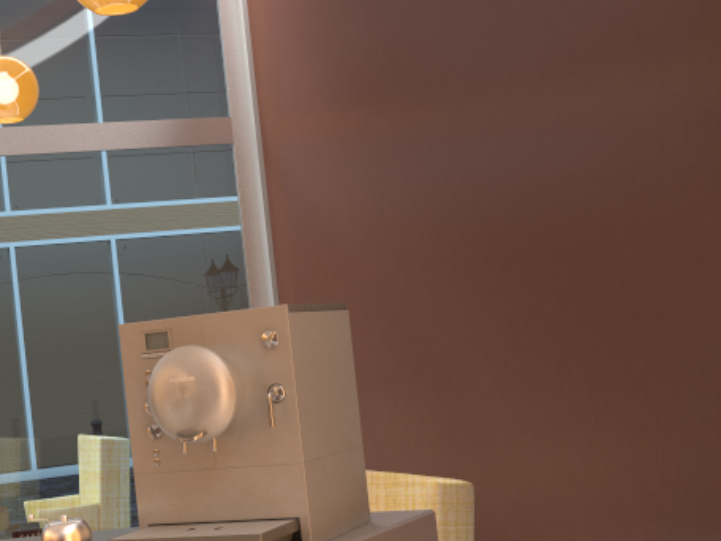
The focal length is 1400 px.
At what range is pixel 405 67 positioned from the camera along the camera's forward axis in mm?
5899

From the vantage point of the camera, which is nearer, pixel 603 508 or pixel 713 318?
pixel 713 318

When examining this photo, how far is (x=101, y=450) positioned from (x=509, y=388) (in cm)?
259

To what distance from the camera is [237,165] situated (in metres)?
7.46

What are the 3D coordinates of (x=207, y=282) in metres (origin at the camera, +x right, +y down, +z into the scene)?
(-0.80, 0.06, 7.34)

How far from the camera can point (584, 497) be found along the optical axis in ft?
15.7

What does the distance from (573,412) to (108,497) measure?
3.02m

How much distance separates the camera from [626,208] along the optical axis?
14.2 ft

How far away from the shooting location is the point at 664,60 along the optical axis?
158 inches

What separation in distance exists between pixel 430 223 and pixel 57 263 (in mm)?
2183

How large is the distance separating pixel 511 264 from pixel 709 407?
137 cm

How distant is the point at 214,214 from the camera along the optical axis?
7388 mm

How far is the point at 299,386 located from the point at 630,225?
2536 millimetres

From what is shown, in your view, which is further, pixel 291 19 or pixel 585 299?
pixel 291 19

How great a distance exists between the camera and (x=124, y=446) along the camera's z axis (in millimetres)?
7061

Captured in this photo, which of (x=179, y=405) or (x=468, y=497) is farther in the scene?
(x=468, y=497)

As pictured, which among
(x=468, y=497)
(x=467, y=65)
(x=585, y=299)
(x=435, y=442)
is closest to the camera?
(x=468, y=497)

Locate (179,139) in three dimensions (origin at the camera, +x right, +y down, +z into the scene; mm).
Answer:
(-950, -685, 7333)

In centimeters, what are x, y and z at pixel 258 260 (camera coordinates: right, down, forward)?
(-54, -5, 746)

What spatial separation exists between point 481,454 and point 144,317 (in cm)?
232

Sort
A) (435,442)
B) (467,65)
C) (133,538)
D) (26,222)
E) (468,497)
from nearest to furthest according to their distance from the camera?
1. (133,538)
2. (468,497)
3. (467,65)
4. (435,442)
5. (26,222)

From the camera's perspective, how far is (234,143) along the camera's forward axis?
7.46m

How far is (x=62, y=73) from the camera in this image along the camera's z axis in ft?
23.3
